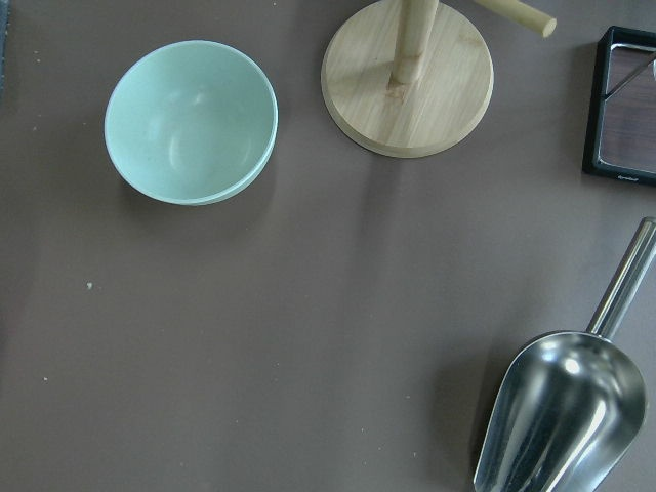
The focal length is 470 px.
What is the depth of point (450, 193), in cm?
40.2
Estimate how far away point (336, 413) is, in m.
0.371
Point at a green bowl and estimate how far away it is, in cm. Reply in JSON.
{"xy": [192, 121], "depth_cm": 41.2}
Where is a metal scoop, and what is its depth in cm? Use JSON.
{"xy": [564, 410], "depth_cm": 34.1}
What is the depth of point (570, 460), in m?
0.333
